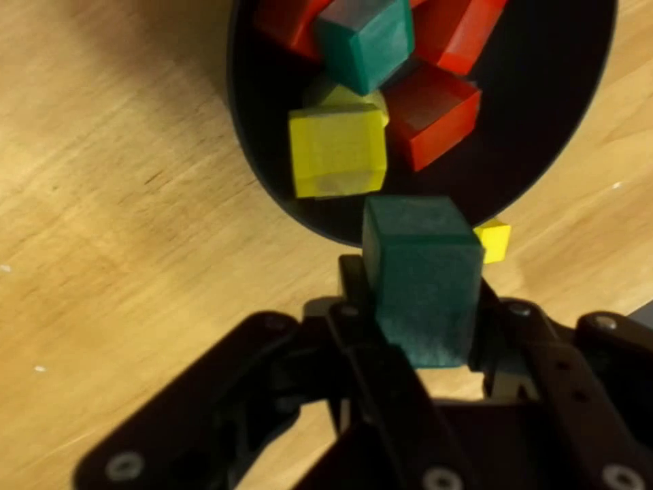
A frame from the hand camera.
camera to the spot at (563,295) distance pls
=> 16.0 inches
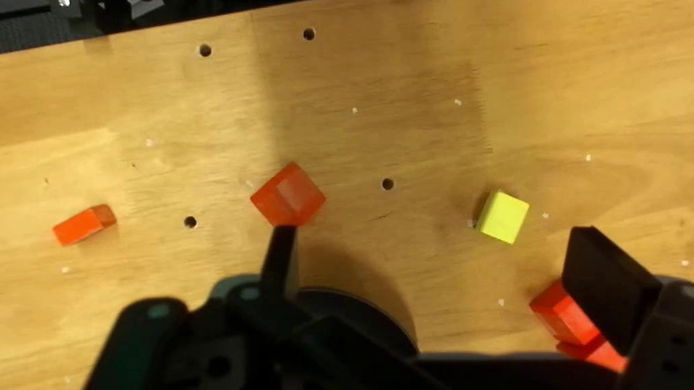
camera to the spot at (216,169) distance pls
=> 15.3 inches
